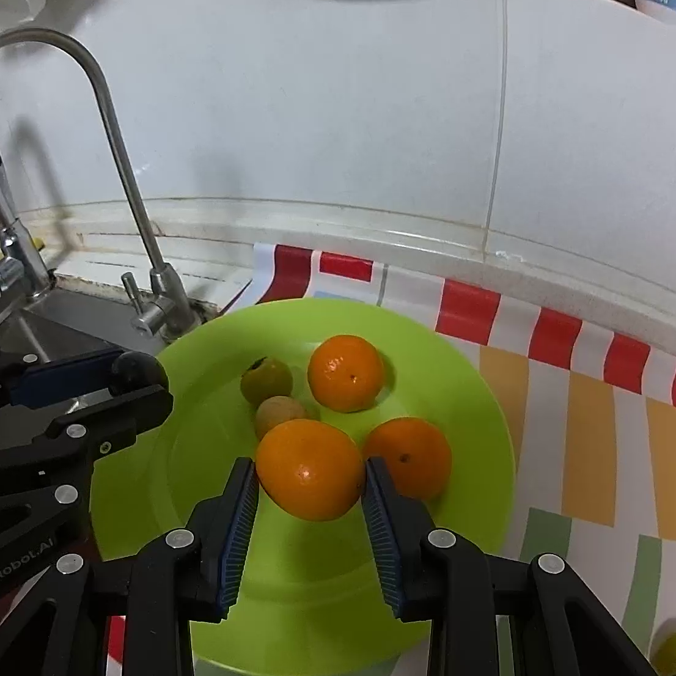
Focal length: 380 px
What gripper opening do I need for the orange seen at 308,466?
The span of the orange seen at 308,466 from edge to edge is 3.3cm.
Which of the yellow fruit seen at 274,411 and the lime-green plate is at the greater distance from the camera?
Comparing the lime-green plate and the yellow fruit seen at 274,411, the more distant object is the yellow fruit.
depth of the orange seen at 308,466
The distance between the lens and the orange seen at 308,466 is 10.2cm.
